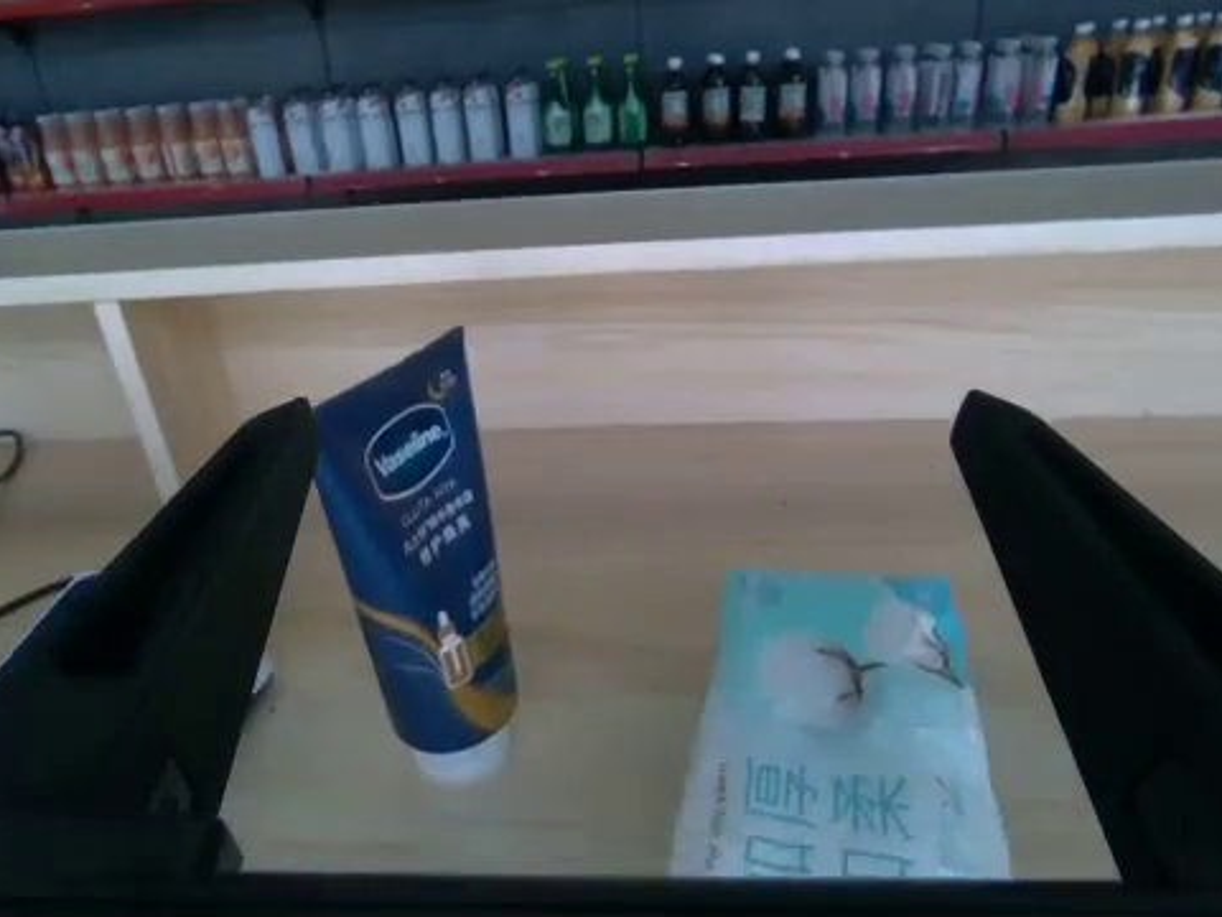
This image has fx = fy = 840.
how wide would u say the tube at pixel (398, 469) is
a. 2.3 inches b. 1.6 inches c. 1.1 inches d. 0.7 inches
a.
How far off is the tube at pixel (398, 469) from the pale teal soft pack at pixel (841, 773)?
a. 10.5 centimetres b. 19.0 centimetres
b.
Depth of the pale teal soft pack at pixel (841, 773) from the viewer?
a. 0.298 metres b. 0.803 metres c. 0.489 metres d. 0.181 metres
a.
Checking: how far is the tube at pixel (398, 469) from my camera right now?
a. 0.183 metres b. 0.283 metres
b.
